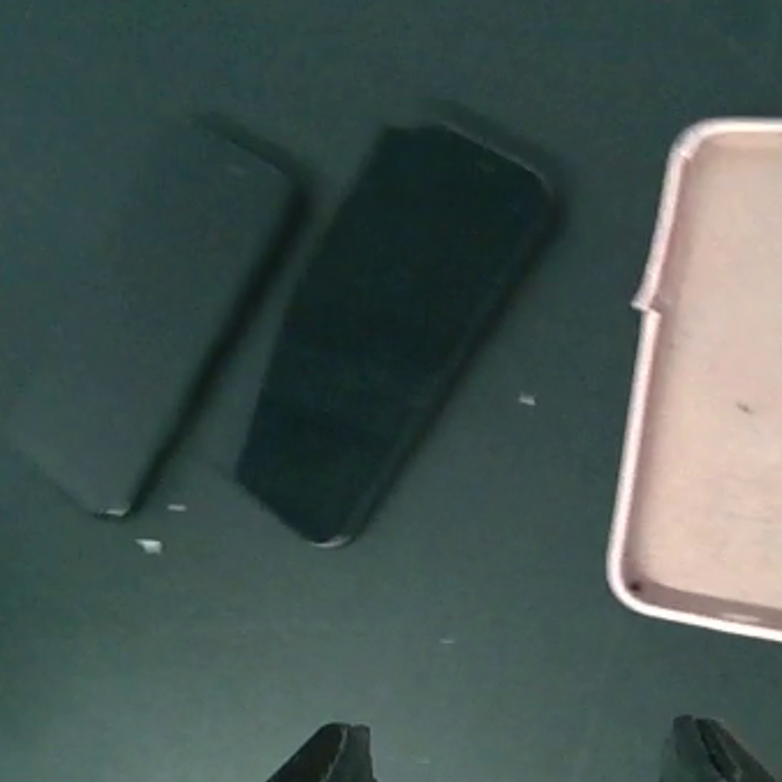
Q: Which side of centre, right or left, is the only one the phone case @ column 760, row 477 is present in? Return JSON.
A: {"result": "right"}
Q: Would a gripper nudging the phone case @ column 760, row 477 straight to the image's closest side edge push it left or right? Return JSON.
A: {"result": "right"}
